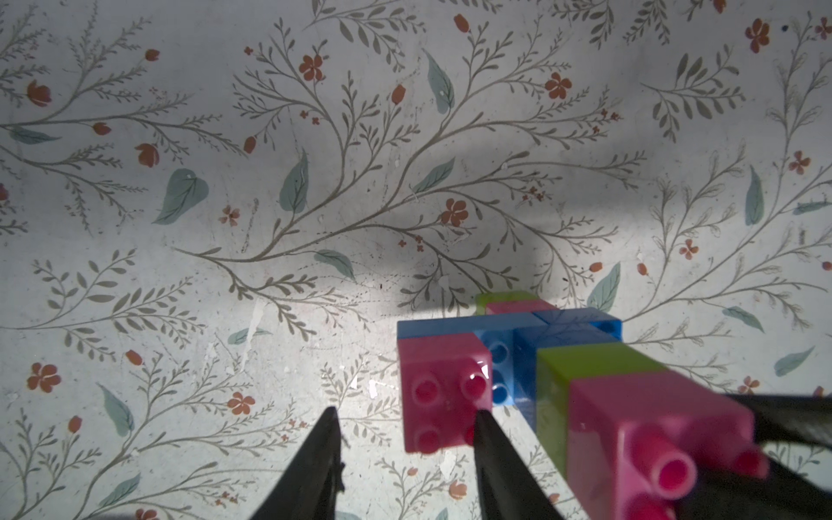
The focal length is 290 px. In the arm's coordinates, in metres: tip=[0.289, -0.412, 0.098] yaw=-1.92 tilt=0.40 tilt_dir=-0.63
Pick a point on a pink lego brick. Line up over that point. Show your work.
Pink lego brick: pixel (443, 363)
Where the gripper would land: (416, 424)
Gap right in the image ≈ 0.009 m
Gap up in the image ≈ 0.018 m
Image right, in the arm's axes = (cos(yaw), sin(yaw)) = (cos(-1.92), sin(-1.92)) = (-0.342, -0.940)
Image up, in the arm's axes = (-sin(yaw), cos(yaw)) = (0.940, -0.342)
Move = gap right × image right + gap up × image up = 0.009 × (-0.342, -0.940) + 0.018 × (0.940, -0.342) = (0.014, -0.015) m
Goal = tip + move = (0.289, -0.412) + (0.014, -0.015) = (0.303, -0.427) m
Length of the move = √(0.014² + (-0.015)²) = 0.021 m
Lined up to begin with (within 0.02 m)? 0.021 ≥ 0.02, so no
